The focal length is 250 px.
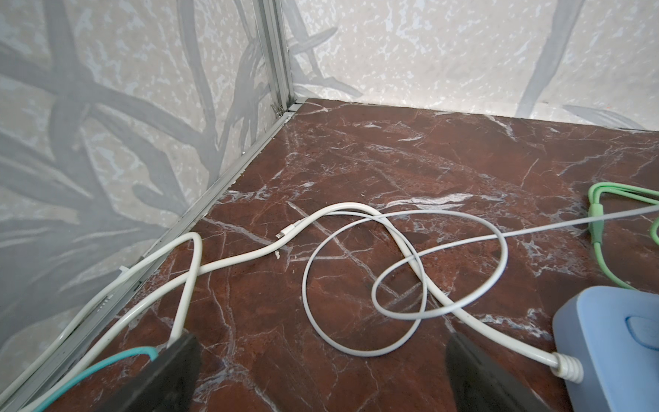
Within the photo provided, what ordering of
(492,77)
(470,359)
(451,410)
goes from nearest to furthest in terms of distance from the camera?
(470,359) → (451,410) → (492,77)

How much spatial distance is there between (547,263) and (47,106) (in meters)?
0.419

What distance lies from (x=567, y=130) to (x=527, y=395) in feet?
1.248

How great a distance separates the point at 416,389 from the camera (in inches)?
6.04

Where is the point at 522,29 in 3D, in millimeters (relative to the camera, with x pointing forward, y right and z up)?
(322, 244, 209)

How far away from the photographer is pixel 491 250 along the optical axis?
0.214m

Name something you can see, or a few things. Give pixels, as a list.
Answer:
- looped white cable (347, 207)

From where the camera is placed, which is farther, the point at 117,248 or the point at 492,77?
the point at 492,77

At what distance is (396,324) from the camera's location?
17.9cm

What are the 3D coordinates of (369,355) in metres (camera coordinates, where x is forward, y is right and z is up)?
(0.165, 0.026, -0.091)

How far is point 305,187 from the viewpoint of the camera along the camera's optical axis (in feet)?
0.928

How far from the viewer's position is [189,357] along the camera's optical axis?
0.287ft

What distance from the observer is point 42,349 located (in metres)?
0.219

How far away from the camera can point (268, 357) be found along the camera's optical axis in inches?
6.66

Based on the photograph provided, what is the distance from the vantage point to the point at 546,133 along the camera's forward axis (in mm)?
320

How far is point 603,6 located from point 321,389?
1.522 ft

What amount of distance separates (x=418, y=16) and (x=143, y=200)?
418mm

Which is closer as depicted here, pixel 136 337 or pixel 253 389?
pixel 253 389
